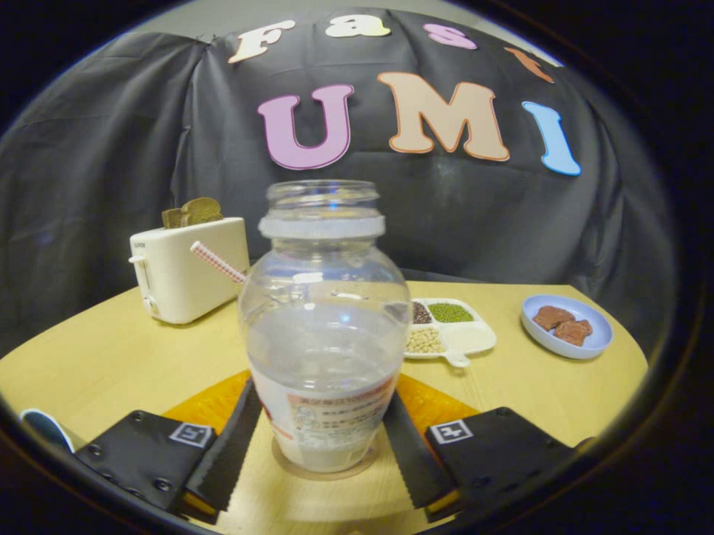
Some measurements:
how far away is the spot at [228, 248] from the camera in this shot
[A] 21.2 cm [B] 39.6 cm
B

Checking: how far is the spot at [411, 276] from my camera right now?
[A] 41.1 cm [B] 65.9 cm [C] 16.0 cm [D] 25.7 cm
B

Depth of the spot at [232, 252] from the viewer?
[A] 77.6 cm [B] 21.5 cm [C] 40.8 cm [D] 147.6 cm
C

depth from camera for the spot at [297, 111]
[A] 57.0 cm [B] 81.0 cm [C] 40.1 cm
A

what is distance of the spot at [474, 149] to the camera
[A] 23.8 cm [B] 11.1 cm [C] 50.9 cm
C

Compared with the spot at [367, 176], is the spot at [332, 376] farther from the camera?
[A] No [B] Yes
A

